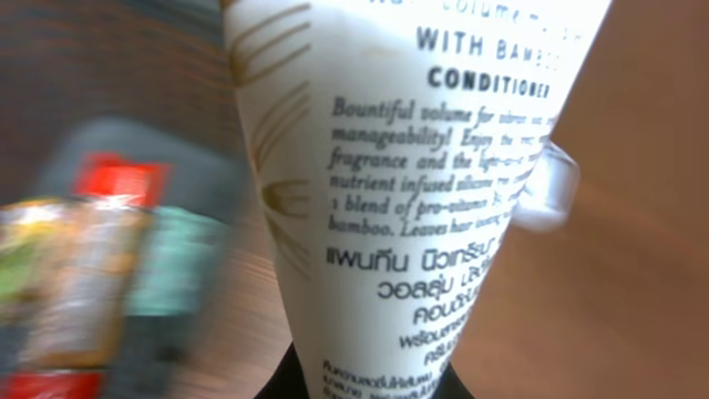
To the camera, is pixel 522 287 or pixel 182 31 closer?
pixel 182 31

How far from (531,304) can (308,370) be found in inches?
25.01

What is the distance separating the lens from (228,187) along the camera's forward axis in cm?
49.6

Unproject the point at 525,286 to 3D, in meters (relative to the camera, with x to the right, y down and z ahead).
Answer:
(0.290, 0.147, 0.612)

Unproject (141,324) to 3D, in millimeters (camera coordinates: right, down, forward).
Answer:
(-257, 148, 427)

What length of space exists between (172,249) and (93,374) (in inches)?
5.95

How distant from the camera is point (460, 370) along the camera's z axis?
540 millimetres

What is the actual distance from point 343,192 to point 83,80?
589 mm

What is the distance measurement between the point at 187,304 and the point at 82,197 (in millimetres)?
177

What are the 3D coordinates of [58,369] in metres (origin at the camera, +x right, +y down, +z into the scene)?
(-0.303, 0.172, 0.363)

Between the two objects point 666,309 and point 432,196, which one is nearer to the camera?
point 432,196

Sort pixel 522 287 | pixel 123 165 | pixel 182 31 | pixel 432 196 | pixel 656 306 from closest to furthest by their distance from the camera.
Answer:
pixel 432 196 < pixel 123 165 < pixel 182 31 < pixel 522 287 < pixel 656 306

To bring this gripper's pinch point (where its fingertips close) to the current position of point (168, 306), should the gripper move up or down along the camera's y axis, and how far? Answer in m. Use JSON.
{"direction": "down", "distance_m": 0.096}

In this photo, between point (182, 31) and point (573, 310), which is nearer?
point (182, 31)

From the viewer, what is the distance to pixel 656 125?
677 mm

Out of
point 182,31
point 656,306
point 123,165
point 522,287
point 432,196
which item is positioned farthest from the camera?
point 656,306

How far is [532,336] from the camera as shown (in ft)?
1.931

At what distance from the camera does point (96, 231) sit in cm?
40.7

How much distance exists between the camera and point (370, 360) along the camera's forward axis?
61mm

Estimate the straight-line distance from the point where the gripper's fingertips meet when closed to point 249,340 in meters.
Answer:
0.434

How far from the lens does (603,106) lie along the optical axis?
651mm

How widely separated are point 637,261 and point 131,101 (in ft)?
3.032

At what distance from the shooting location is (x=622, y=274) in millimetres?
677

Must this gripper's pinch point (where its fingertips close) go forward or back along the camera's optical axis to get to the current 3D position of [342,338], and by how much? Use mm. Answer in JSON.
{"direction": "back", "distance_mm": 34}

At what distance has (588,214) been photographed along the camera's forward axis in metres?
0.698

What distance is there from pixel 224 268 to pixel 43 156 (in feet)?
0.829

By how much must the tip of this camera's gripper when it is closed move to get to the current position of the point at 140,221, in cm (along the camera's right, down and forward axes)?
(-26.1, -0.9, 33.9)
